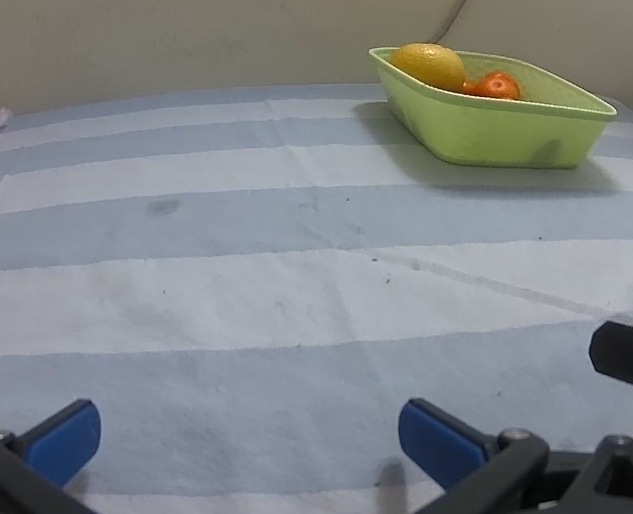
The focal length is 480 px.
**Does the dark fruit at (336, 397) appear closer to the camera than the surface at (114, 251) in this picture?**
no dark fruit visible

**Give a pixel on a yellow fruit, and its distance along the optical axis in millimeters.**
(429, 65), 364 millimetres

